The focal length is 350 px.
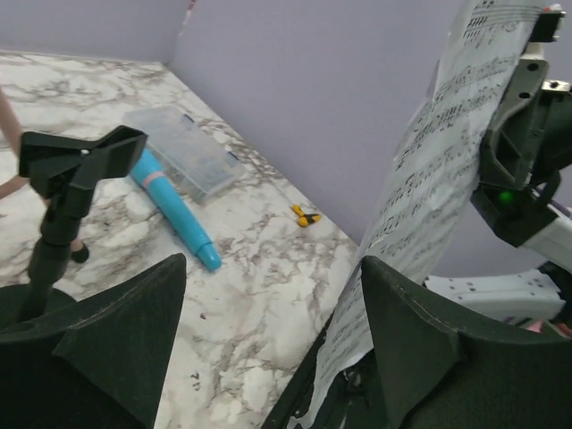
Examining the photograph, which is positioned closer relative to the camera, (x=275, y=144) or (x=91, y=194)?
(x=91, y=194)

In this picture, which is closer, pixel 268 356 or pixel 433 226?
pixel 433 226

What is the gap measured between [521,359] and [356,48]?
0.79 metres

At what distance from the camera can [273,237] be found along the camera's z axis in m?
0.66

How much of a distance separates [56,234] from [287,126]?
0.67 m

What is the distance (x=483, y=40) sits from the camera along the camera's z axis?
17.5 cm

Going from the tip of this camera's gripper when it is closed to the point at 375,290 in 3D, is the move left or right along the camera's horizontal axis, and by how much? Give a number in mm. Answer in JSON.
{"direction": "right", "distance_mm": 38}

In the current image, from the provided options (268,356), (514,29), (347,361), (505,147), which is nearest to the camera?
(514,29)

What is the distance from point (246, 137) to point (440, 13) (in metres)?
0.50

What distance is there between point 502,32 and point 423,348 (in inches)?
7.25

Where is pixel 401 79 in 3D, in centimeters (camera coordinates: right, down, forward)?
(23.0, -28.5, 70.9)

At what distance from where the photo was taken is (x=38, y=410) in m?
0.06

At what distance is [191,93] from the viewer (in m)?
0.89

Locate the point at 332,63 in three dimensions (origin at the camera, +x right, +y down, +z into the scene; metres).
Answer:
(0.094, -0.339, 0.759)

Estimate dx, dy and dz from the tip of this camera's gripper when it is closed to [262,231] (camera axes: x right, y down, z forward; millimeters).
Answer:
(-43, 4, 506)

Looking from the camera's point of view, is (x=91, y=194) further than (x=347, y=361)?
No

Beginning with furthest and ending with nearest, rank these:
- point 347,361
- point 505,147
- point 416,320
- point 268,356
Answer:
point 268,356 > point 505,147 > point 347,361 > point 416,320

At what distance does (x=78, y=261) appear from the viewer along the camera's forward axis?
0.41 m

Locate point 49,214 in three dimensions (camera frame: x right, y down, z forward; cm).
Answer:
(-15.6, -0.3, 22.6)

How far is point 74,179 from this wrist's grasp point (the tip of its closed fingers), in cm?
12.7

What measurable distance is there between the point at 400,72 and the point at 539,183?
0.43 metres

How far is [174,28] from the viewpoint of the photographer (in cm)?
88.1

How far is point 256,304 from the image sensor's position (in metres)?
0.52

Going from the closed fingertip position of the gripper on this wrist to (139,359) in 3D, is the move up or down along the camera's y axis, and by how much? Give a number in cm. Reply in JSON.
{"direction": "down", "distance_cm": 2.2}

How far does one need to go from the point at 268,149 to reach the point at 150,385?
31.77 inches

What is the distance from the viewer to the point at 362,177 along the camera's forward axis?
80.4 centimetres

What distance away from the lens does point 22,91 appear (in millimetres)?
549
